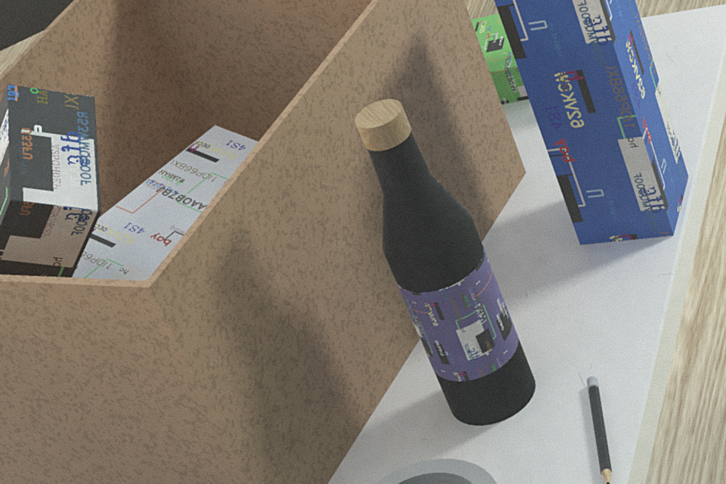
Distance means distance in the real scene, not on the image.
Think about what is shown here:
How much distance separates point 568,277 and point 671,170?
10.7 cm

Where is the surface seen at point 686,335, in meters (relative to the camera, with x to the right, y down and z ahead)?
(0.393, 0.113, 2.253)

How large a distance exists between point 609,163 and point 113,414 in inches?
15.14

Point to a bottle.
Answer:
(445,277)

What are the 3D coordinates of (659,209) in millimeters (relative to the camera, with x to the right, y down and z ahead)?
(208, -23, 1302)

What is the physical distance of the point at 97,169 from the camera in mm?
1203

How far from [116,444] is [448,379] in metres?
0.218

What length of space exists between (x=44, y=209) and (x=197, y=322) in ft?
0.458

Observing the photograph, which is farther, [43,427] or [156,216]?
[156,216]

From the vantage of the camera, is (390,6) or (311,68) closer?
(390,6)

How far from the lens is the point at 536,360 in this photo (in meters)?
1.255

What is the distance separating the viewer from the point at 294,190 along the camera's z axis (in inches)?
46.80

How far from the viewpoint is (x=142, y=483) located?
1.216 metres

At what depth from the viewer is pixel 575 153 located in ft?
4.237

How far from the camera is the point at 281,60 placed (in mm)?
1479

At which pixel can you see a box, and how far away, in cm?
(47, 181), 118.2 cm

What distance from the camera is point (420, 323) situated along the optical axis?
1182 millimetres

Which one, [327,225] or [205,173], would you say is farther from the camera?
[205,173]

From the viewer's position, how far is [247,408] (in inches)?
45.36
